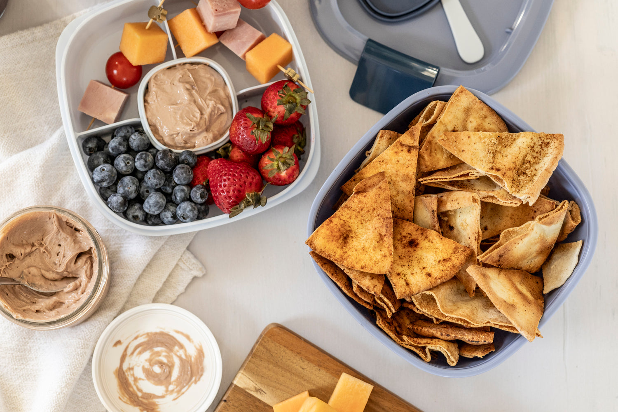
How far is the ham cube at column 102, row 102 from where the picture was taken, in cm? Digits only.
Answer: 43.0
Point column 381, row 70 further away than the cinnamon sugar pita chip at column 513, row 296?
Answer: Yes.
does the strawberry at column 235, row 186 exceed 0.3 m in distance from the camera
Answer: Yes.
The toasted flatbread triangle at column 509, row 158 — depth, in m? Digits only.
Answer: 0.380
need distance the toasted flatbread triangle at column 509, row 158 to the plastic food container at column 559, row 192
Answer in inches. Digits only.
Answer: 2.1
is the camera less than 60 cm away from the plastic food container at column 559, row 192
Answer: Yes.
